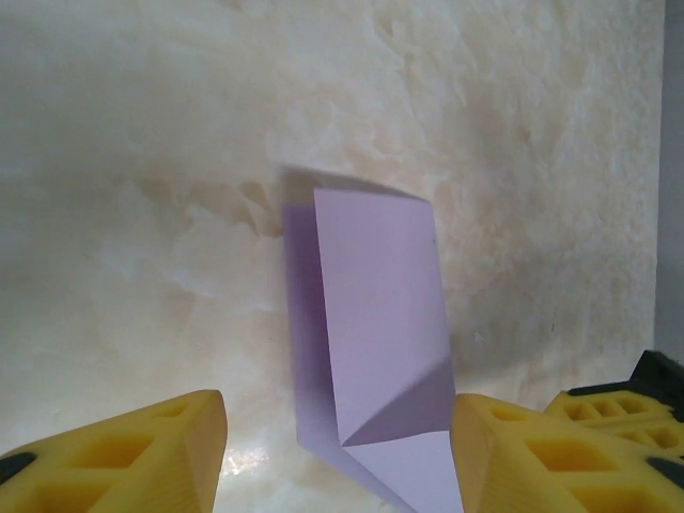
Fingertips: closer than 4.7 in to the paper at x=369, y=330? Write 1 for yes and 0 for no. 1
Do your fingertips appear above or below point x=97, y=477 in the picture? above
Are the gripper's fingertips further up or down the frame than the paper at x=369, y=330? down
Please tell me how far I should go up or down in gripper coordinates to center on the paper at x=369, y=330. down 1.2 in
